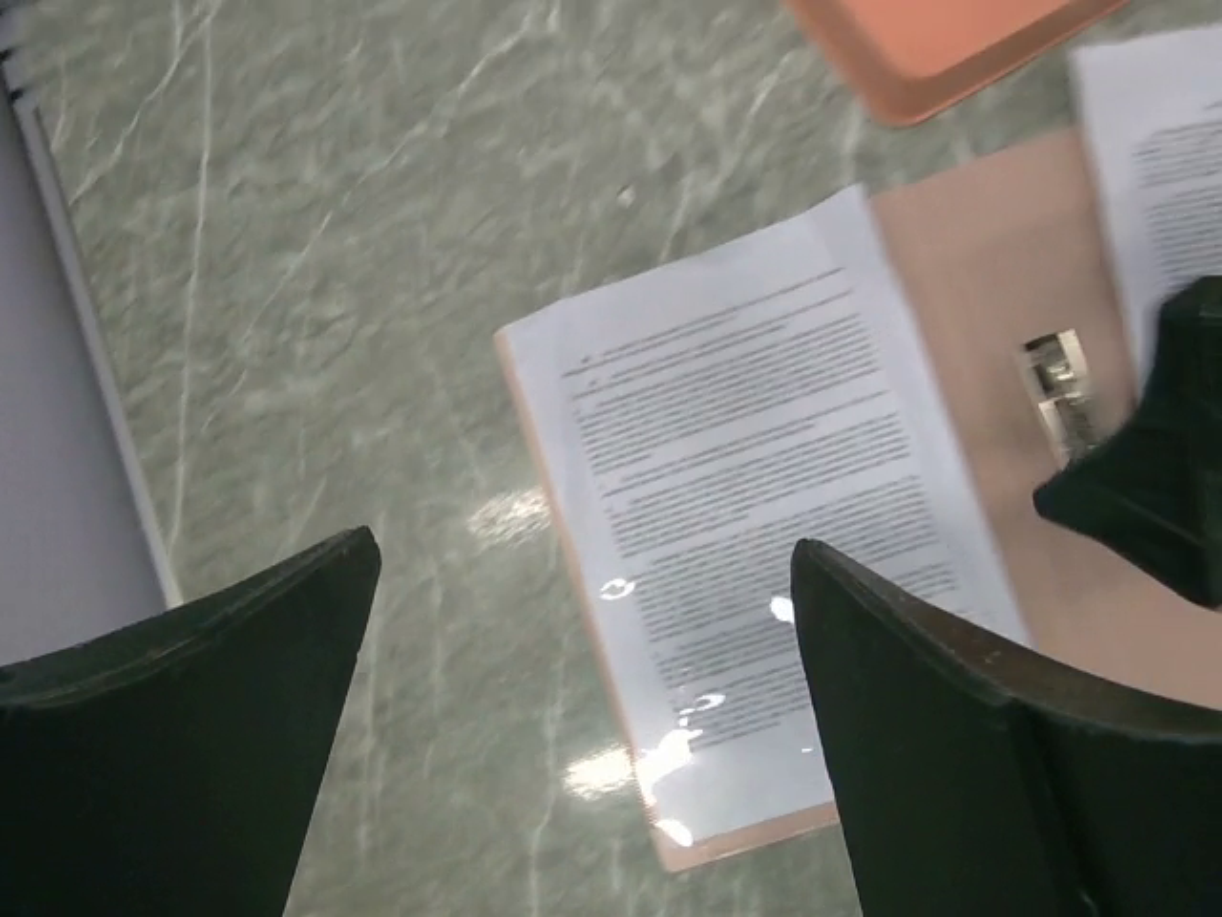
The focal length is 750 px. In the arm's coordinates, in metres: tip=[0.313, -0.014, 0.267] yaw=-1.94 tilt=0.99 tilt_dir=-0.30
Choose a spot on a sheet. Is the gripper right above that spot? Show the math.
Sheet: pixel (728, 405)
Where the gripper would land: (651, 547)
Gap right in the picture ≈ 0.042 m
Gap up in the picture ≈ 0.076 m
Picture right, in the arm's axes = (cos(yaw), sin(yaw)) = (cos(-1.94), sin(-1.94)) = (-0.361, -0.933)
Picture up, in the arm's axes = (-sin(yaw), cos(yaw)) = (0.933, -0.361)
Move = gap right × picture right + gap up × picture up = 0.042 × (-0.361, -0.933) + 0.076 × (0.933, -0.361) = (0.056, -0.067) m
New position = tip + move = (0.313, -0.014) + (0.056, -0.067) = (0.369, -0.081) m
Distance to move = √(0.056² + (-0.067)²) = 0.087 m
Lined up (within 0.02 m)? 0.087 ≥ 0.02, so no
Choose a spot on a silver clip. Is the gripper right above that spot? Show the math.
Silver clip: pixel (1054, 362)
Where the gripper would land: (651, 547)
Gap right in the picture ≈ 0.212 m
Gap up in the picture ≈ 0.098 m
Picture right, in the arm's axes = (cos(yaw), sin(yaw)) = (cos(-1.94), sin(-1.94)) = (-0.361, -0.933)
Picture up, in the arm's axes = (-sin(yaw), cos(yaw)) = (0.933, -0.361)
Move = gap right × picture right + gap up × picture up = 0.212 × (-0.361, -0.933) + 0.098 × (0.933, -0.361) = (0.015, -0.233) m
New position = tip + move = (0.313, -0.014) + (0.015, -0.233) = (0.328, -0.247) m
Distance to move = √(0.015² + (-0.233)²) = 0.233 m
Lined up (within 0.02 m)? 0.233 ≥ 0.02, so no
